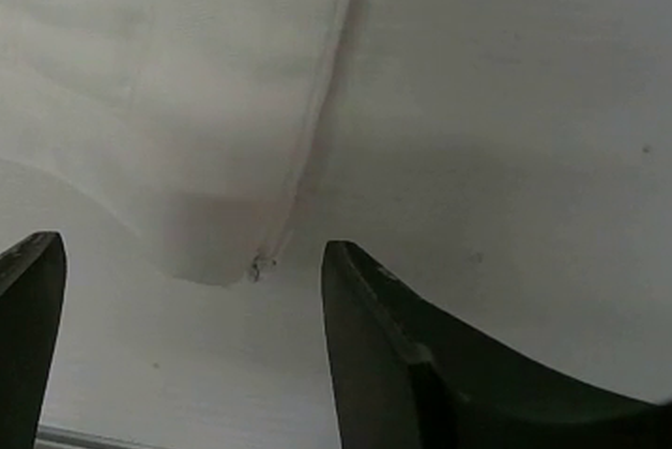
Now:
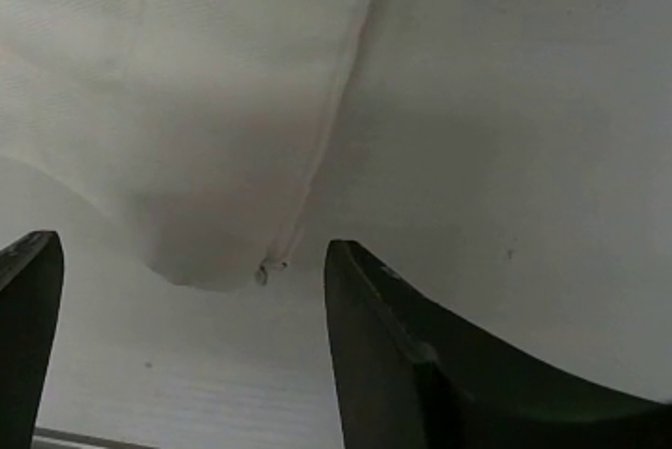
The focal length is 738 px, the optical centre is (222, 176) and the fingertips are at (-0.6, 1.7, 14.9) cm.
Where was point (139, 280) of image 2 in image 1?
[144, 280]
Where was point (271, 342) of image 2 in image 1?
[269, 344]
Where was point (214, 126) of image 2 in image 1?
[209, 136]
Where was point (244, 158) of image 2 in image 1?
[237, 165]
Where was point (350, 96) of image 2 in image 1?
[328, 111]
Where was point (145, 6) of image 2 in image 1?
[151, 32]
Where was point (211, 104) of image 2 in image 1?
[206, 116]
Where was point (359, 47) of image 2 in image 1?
[334, 68]
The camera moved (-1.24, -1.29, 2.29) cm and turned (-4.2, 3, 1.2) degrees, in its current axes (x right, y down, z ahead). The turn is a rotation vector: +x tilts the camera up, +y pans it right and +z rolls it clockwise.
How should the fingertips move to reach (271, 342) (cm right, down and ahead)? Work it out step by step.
Match in image 1: (269, 344)
Lens distortion: small
Corrected for the turn = (269, 344) rotated by (4.2, -3, -1.2) degrees = (233, 287)
Parallax in y = 287 - 342 = -55 px
Pixels from centre = 287 - 176 = 111 px
Depth = (focal length * move down - pixels from centre * move ahead) / parallax = (738 * (-1.29) - 111 * 2.29) / (-55) = (-952.02 - 254.19) / (-55) = -1206.21 / (-55) = 21.9 cm
Right of the camera = (x - centre x) * depth / focal length = (271 - 222) * 21.9 / 738 = 1.5 cm
Down from the camera = (y - centre y) * depth / focal length = (342 - 176) * 21.9 / 738 = 4.9 cm
From the fingertips = (right, down, depth) - fingertips = (1.5, 4.9, 21.9) - (-0.6, 1.7, 14.9) = (2.1, 3.2, 7.0) cm
Would closing now pinch that exact spot? no
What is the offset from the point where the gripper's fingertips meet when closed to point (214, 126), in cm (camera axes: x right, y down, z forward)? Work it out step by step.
Match in image 1: (209, 136)
Lens distortion: small
Corrected for the turn = (209, 136) rotated by (4.2, -3, -1.2) degrees = (169, 82)
Parallax in x = 169 - 214 = -45 px
Pixels from centre = 169 - 222 = -53 px
Depth = (focal length * move right - pixels from centre * move ahead) / parallax = (738 * (-1.24) - (-53) * 2.29) / (-45) = (-915.12 - (-121.37)) / (-45) = -793.75 / (-45) = 17.6 cm
Right of the camera = (x - centre x) * depth / focal length = (214 - 222) * 17.6 / 738 = -0.2 cm
Down from the camera = (y - centre y) * depth / focal length = (126 - 176) * 17.6 / 738 = -1.2 cm
From the fingertips = (right, down, depth) - fingertips = (-0.2, -1.2, 17.6) - (-0.6, 1.7, 14.9) = (0.4, -2.9, 2.7) cm
Would closing now pinch that exact spot? no
